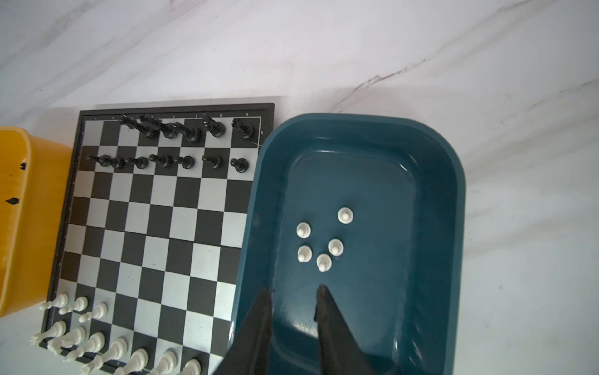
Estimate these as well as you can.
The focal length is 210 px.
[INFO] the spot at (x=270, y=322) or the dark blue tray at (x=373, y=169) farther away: dark blue tray at (x=373, y=169)
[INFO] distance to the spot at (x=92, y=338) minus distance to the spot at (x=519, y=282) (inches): 2.8
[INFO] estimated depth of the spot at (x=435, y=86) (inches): 8.8
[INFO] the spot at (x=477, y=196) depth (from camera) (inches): 8.0
